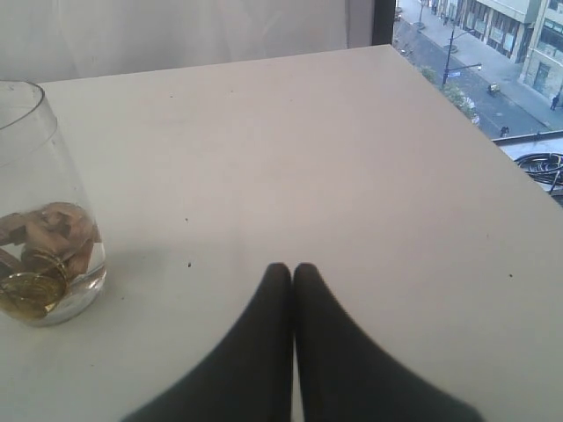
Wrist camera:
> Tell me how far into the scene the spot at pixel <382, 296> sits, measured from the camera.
32.0 cm
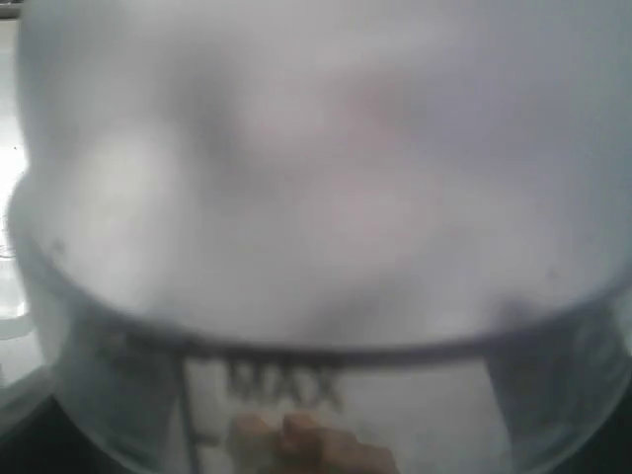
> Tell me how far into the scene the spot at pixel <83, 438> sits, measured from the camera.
7.9 cm
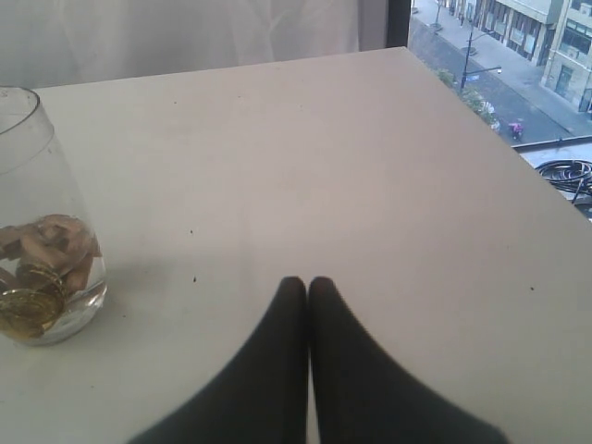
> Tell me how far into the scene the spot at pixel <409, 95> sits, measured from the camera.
60.7 cm
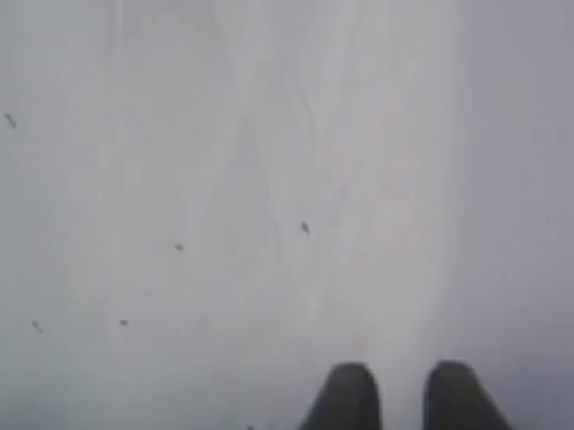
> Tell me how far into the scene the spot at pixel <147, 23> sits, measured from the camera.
57.5 cm
